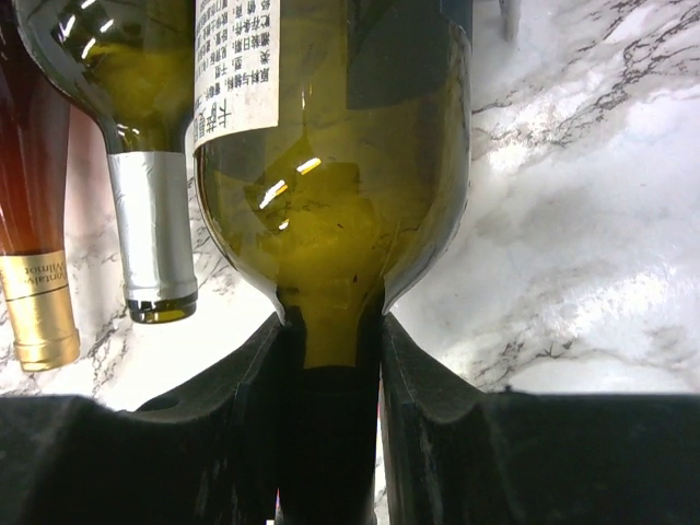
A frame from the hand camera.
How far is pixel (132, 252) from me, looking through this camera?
It's about 17.0 centimetres away.
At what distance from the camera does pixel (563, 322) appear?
It's about 17.2 centimetres away.
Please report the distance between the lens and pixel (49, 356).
The camera is 22.0 centimetres from pixel (49, 356).
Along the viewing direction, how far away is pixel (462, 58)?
11.0 centimetres, roughly.
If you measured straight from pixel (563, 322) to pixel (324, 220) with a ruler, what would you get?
approx 12.1 centimetres
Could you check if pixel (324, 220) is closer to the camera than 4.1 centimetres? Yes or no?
no
